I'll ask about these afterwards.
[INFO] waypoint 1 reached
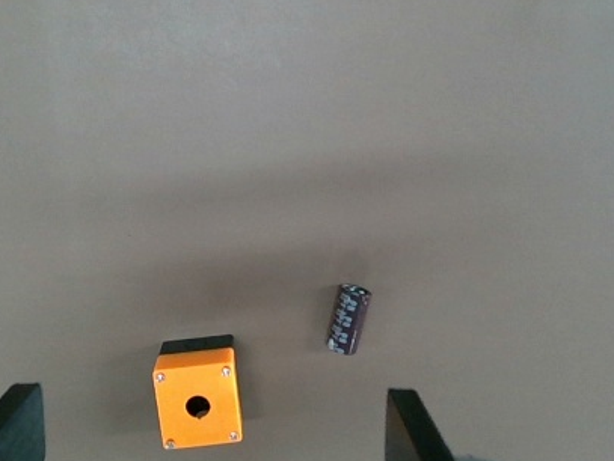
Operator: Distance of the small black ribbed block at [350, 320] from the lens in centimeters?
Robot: 56.3 cm
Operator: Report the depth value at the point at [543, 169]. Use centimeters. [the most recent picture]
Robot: 57.5 cm
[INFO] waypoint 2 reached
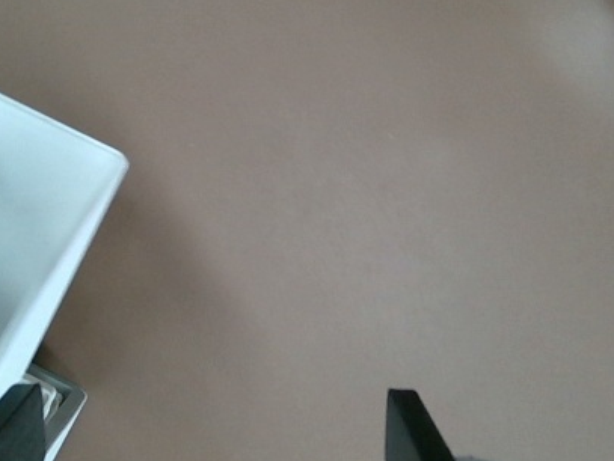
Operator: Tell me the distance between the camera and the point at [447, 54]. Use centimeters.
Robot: 49.3 cm
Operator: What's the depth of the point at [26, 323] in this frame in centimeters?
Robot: 27.2 cm
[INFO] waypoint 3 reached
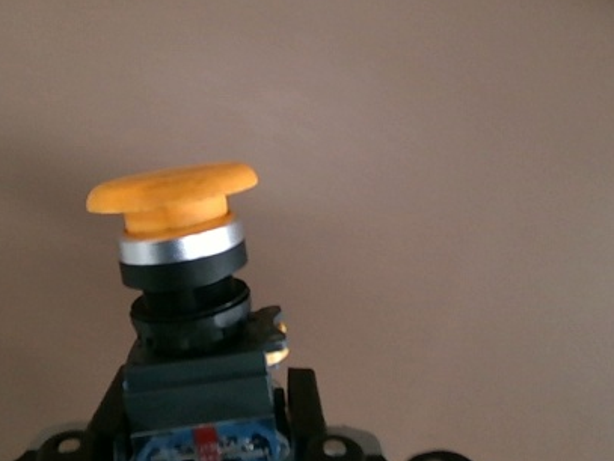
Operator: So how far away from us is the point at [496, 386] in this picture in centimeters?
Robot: 56.4 cm
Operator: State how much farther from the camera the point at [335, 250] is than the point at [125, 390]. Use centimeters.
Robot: 38.6 cm
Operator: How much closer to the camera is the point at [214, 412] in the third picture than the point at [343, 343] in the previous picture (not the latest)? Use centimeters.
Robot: 36.8 cm
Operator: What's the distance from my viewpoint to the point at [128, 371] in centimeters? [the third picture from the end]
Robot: 57.5 cm
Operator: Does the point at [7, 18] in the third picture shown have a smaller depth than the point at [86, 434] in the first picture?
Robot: yes
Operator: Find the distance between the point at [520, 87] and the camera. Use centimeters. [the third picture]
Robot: 52.6 cm
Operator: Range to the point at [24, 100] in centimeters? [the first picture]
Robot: 50.2 cm
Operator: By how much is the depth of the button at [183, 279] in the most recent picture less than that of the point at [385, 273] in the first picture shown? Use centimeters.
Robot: 45.2 cm
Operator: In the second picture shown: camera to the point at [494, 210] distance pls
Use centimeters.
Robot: 50.5 cm
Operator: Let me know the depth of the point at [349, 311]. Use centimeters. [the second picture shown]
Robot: 49.8 cm
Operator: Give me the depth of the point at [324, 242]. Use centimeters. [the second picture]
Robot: 49.2 cm
